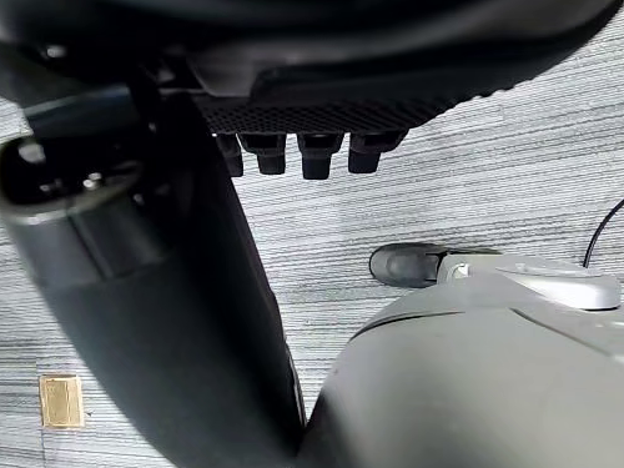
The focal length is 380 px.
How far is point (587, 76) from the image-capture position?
0.571 metres

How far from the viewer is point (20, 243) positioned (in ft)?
0.198

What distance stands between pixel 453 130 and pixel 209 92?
605 mm

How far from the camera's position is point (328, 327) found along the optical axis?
0.641 metres

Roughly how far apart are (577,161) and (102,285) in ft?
2.177

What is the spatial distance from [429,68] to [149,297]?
0.204 feet

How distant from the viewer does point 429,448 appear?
0.080 metres

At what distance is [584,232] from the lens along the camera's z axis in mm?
563

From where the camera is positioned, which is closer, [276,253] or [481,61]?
[481,61]

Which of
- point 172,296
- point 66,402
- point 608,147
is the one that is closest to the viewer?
point 172,296

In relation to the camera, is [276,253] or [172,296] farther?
[276,253]

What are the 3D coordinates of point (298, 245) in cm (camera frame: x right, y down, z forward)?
(-2.4, 2.0, 66.5)

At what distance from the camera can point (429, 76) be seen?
6.8cm

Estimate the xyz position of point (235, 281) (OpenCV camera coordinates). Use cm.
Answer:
(-1.5, 0.9, 7.2)

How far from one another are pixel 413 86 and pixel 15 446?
1149mm

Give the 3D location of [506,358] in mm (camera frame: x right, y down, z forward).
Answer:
(55, 36, 109)

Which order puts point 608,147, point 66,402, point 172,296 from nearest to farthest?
point 172,296 < point 608,147 < point 66,402

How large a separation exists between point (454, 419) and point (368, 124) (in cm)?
7.1

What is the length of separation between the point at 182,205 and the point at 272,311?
0.122 ft

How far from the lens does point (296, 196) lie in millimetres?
671

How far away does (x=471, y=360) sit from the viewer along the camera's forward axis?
4.22 inches

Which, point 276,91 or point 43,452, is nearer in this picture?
point 276,91

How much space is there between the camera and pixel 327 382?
10.8 centimetres
